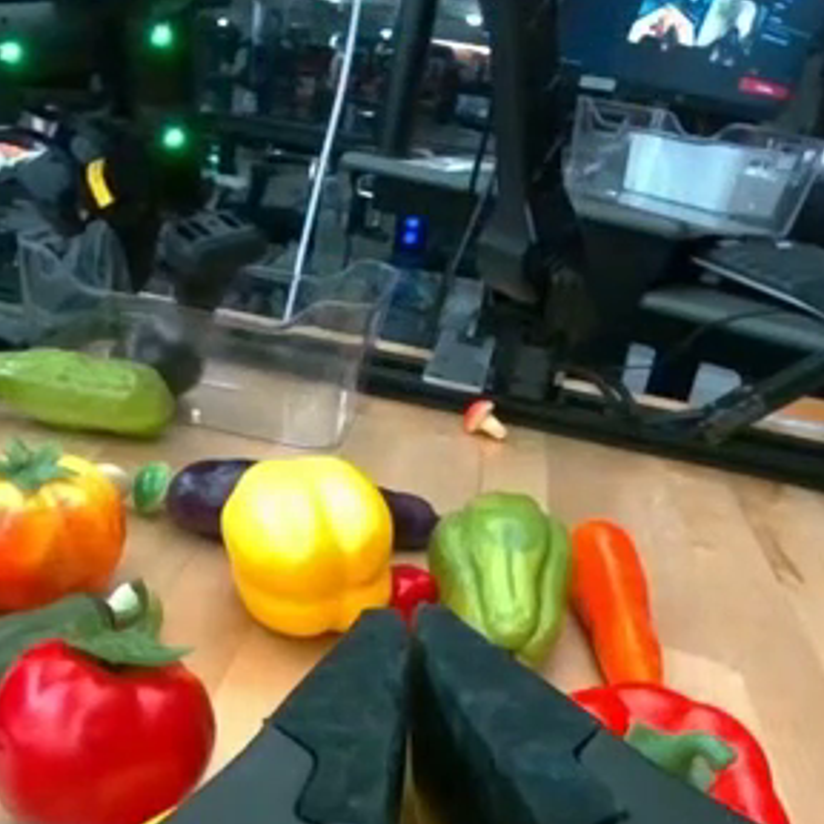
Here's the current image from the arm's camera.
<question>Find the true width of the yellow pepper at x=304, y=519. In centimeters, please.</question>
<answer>approximately 7.2cm</answer>
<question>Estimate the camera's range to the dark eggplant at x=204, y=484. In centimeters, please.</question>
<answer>approximately 48.9cm</answer>
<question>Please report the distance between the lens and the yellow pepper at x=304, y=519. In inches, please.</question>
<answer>approximately 16.0in</answer>
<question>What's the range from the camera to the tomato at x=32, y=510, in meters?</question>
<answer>approximately 0.389m</answer>
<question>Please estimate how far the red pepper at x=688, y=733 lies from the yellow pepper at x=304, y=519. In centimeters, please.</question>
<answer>approximately 18.7cm</answer>
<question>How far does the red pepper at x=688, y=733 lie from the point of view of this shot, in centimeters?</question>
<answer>approximately 27.3cm</answer>
